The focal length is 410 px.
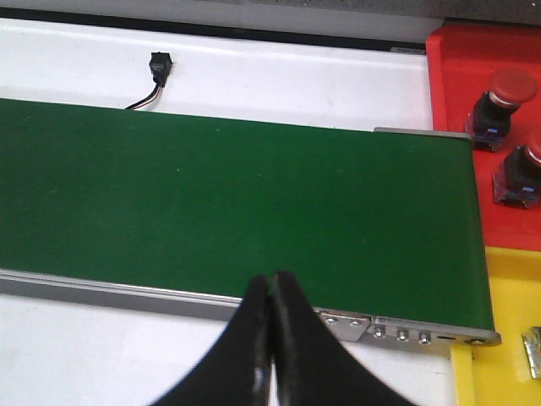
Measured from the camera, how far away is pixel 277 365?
0.090 metres

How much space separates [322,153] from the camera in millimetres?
324

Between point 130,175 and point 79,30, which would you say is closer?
point 130,175

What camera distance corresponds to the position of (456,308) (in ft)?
0.869

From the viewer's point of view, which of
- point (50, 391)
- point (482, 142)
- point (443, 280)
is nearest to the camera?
point (443, 280)

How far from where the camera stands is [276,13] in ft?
1.528

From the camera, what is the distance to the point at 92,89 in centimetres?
45.5

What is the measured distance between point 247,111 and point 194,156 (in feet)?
0.424

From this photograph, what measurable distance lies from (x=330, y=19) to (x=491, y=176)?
23.6 centimetres

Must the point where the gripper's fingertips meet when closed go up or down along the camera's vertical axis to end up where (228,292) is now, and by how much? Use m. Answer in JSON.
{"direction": "down", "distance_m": 0.033}

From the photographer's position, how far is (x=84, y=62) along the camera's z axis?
0.474 metres

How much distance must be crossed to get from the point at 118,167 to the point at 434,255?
0.241 metres

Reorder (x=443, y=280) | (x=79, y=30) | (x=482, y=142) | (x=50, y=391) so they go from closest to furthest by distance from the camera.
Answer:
(x=443, y=280) → (x=50, y=391) → (x=482, y=142) → (x=79, y=30)

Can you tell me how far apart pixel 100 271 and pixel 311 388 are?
0.254 metres

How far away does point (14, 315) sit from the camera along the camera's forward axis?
0.337m

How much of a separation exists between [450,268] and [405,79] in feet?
0.822

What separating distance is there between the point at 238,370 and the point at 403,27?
46.0cm

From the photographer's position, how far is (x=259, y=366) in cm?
7.2

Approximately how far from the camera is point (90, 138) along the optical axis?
33.6cm

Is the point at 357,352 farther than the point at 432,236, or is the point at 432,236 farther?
the point at 357,352

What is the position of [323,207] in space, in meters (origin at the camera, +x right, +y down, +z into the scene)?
(0.037, 0.010, 0.302)

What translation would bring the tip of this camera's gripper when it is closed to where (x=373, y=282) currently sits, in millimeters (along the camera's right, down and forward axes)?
(65, 27, 158)

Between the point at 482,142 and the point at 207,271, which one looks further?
the point at 482,142

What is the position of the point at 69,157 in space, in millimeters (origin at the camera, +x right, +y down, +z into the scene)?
(-160, -28, 327)

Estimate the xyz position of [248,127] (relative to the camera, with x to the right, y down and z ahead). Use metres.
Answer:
(-0.021, -0.054, 0.337)

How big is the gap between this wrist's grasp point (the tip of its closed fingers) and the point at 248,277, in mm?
165

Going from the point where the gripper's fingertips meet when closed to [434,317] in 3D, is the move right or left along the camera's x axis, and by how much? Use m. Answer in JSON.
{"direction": "right", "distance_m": 0.101}
